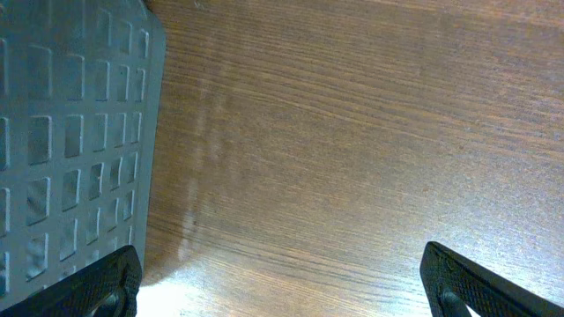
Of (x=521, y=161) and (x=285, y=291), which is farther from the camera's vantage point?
(x=285, y=291)

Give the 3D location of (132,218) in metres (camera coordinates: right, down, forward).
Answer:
(-0.154, 0.061, 0.291)

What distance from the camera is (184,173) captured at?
0.31 meters

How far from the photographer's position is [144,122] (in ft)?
0.93

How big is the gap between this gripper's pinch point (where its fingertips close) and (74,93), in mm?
177

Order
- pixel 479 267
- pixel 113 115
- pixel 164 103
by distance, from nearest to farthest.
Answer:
pixel 479 267, pixel 113 115, pixel 164 103

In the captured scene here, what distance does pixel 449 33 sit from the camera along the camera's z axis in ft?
0.79

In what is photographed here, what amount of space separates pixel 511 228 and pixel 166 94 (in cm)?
35.6

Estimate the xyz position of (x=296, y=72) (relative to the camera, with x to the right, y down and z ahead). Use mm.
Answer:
(13, -82, 272)

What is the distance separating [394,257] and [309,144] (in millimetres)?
138

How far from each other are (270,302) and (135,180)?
0.19 metres

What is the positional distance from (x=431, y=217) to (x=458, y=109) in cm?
10.0

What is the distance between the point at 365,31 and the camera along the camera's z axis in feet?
0.83

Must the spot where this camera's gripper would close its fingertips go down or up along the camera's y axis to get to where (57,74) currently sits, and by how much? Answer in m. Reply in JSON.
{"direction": "up", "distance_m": 0.084}

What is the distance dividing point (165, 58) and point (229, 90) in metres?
0.08

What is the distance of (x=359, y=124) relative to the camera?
267 millimetres

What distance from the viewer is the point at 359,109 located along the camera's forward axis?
0.870ft

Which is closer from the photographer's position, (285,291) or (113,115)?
(113,115)

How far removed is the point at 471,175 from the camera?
0.25m

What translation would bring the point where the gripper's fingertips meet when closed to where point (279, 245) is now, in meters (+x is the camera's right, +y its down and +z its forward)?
(-0.002, 0.057, 0.205)

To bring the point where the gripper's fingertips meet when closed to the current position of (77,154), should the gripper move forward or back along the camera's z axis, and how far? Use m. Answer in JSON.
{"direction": "forward", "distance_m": 0.100}

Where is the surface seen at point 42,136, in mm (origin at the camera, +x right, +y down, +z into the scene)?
(-140, -13, 165)

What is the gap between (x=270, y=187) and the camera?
11.54 inches

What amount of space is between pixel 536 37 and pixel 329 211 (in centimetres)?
22.6

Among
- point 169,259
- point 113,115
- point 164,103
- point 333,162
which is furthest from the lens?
point 169,259

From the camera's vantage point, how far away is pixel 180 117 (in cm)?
30.2

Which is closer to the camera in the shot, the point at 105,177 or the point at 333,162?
the point at 105,177
